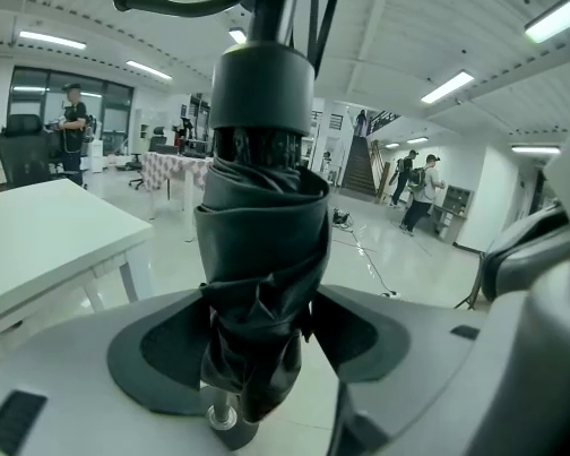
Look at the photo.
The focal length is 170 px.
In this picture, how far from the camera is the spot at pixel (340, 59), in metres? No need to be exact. About 1.93 m.
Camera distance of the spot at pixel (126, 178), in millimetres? About 2533 mm.
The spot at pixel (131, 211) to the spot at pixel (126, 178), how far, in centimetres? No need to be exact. About 186 cm.
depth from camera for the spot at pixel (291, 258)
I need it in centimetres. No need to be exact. About 9 cm.
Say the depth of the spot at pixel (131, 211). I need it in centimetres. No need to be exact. About 160 cm.
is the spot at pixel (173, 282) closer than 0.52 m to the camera No.
